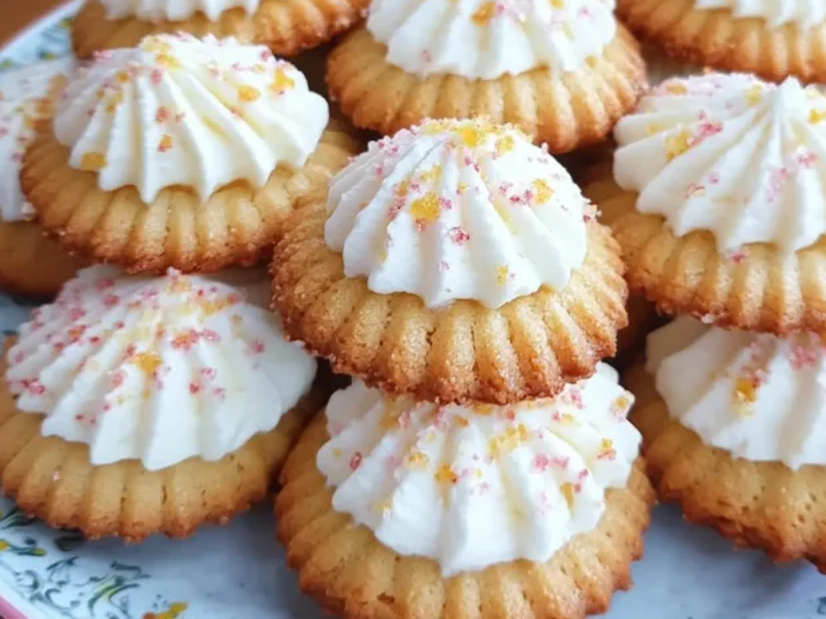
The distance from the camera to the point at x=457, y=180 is 27.0cm.
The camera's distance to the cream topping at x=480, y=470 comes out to 26.9cm.
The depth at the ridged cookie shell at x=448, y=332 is 26.3cm.
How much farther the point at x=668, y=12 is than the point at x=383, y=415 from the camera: 6.1cm.
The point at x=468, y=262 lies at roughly 26.4cm from the camera.
